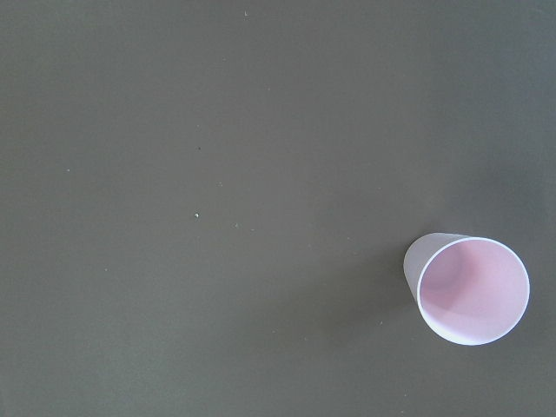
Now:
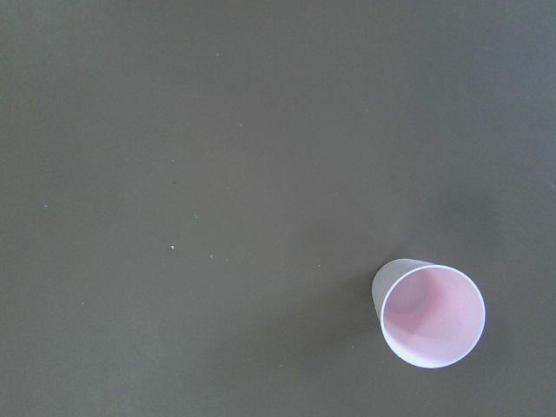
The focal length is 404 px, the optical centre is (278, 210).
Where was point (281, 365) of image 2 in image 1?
[306, 339]
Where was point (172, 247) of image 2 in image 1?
[196, 215]
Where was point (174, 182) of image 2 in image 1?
[199, 147]
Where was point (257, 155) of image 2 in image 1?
[286, 120]
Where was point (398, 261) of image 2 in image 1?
[432, 234]
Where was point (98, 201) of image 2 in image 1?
[121, 167]
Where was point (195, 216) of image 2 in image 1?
[221, 184]
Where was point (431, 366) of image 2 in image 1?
[469, 343]
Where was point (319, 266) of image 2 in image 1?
[348, 238]
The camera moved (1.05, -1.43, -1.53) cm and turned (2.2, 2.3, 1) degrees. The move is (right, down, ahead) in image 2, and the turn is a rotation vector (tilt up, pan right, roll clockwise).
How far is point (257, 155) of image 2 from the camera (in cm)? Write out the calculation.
Match in image 1: (286, 120)
Lens distortion: small
Corrected for the turn = (286, 120) rotated by (-2.2, -2.3, -1) degrees = (268, 136)
Shift in y = 136 − 155 = -19 px
Pixels from centre = 136 − 210 = -74 px
Depth = (focal length × move down − pixels from centre × move ahead) ÷ shift = (404 × (-1.43) − (-74) × (-1.53)) ÷ (-19) = (-577.72 − 113.22) ÷ (-19) = -690.94 ÷ (-19) = 36.4 cm
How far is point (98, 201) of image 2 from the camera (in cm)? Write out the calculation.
Match in image 1: (121, 167)
Lens distortion: small
Corrected for the turn = (121, 167) rotated by (-2.2, -2.3, -1) degrees = (102, 185)
Shift in y = 185 − 201 = -16 px
Pixels from centre = 185 − 210 = -25 px
Depth = (focal length × move down − pixels from centre × move ahead) ÷ shift = (404 × (-1.43) − (-25) × (-1.53)) ÷ (-16) = (-577.72 − 38.25) ÷ (-16) = -615.97 ÷ (-16) = 38.5 cm
